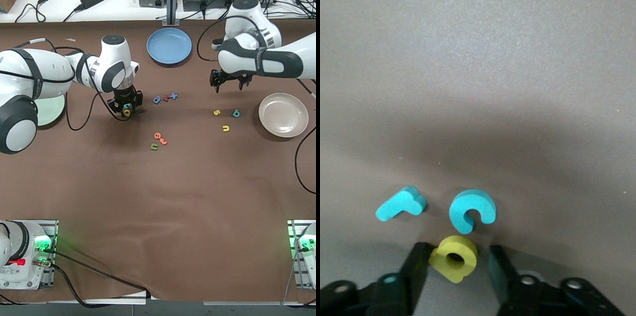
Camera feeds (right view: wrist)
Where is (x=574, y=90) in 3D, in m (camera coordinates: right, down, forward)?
(0.046, -0.032, 0.123)

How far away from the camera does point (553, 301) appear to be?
0.103 meters

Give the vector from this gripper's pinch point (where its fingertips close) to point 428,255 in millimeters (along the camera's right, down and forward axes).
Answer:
(-17, -6, -12)

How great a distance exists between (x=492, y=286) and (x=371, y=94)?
13.2 cm

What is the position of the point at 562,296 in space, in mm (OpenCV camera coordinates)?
(34, 56, 102)

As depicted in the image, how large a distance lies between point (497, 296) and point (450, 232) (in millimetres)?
43

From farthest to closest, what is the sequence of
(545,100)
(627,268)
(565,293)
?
(627,268) > (545,100) > (565,293)

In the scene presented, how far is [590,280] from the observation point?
15.2 centimetres

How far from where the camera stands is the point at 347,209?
0.487 ft

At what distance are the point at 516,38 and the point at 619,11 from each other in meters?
0.045

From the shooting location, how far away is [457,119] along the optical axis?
0.130m

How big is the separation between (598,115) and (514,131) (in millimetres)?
42

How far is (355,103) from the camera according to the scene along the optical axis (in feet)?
0.429

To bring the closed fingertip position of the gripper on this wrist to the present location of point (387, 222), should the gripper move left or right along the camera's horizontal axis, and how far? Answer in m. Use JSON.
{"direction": "left", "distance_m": 0.041}

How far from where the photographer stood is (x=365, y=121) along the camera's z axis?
0.133m

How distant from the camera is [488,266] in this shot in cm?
15.2

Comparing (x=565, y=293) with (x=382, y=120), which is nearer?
(x=565, y=293)

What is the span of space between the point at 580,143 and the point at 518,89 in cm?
4.2

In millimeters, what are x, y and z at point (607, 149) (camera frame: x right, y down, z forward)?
(66, -4, 130)

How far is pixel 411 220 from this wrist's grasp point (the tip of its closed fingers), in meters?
0.041

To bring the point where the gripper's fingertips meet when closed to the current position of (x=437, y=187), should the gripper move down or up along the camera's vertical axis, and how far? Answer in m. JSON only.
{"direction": "up", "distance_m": 0.048}

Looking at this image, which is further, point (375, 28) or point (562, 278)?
point (562, 278)

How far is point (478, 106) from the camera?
0.420ft

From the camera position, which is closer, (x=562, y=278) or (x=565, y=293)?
(x=565, y=293)

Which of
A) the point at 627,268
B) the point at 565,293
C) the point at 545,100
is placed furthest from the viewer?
the point at 627,268

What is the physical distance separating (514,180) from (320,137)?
0.108 meters

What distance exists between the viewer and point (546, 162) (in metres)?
0.134
